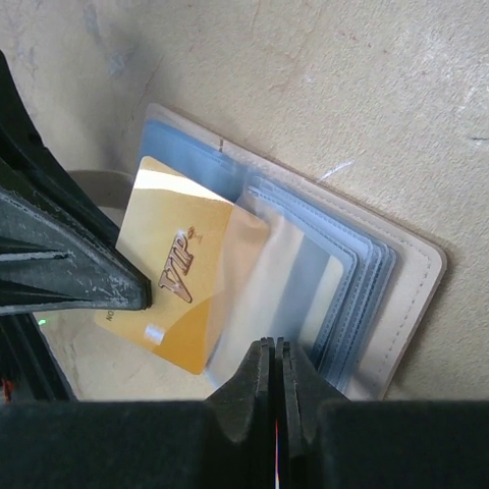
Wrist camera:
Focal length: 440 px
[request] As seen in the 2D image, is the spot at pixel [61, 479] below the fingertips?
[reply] yes
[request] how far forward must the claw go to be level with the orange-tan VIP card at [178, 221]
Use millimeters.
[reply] 48
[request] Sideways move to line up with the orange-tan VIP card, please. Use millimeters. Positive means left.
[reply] +37
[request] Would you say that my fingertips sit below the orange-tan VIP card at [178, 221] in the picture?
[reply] yes
